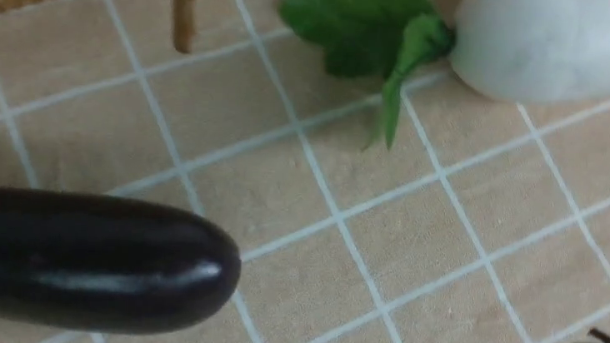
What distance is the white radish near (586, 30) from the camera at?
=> 278 mm.
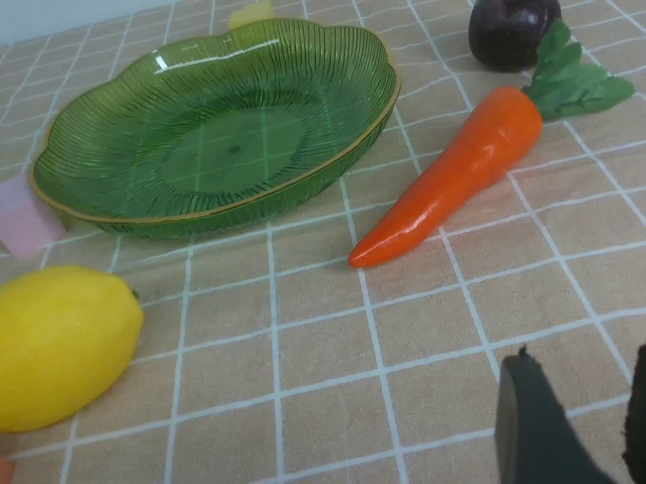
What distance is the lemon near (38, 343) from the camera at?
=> 258 mm.
